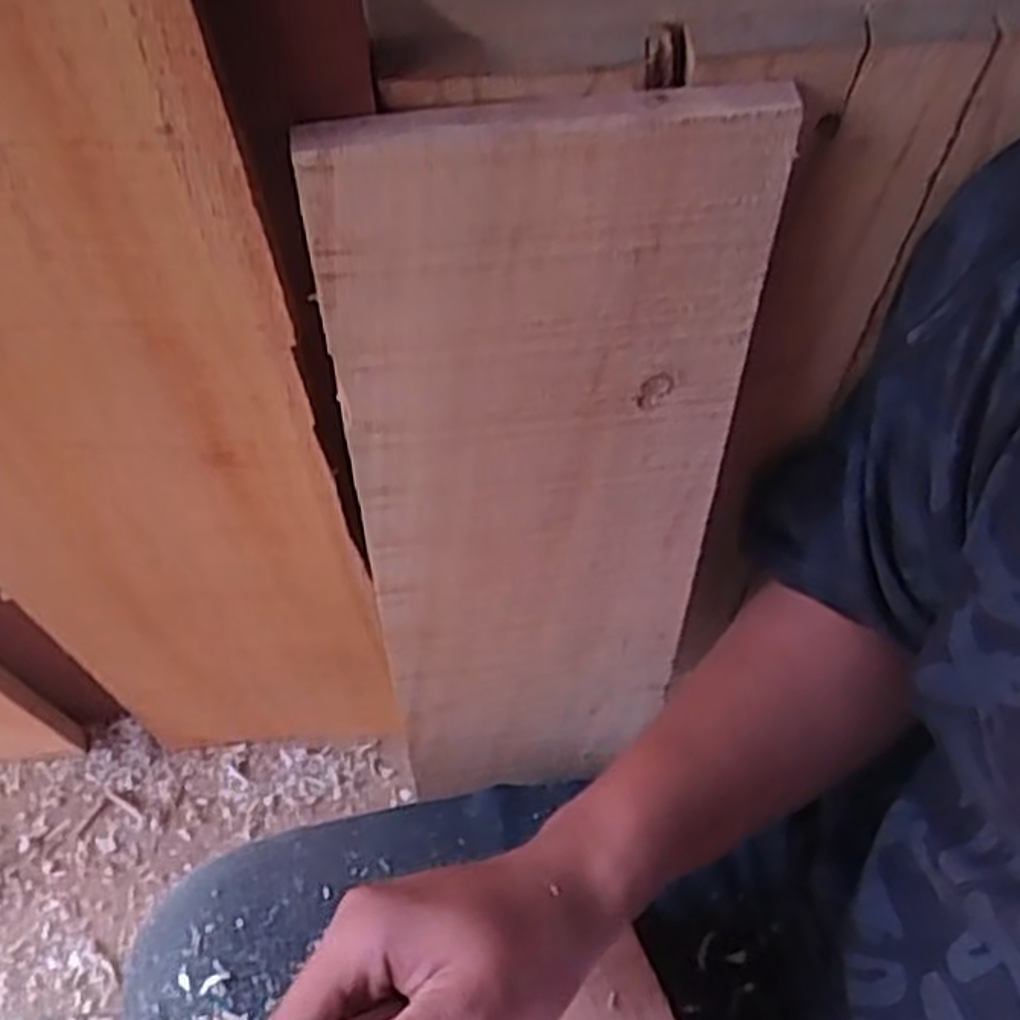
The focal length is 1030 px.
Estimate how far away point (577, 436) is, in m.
0.409
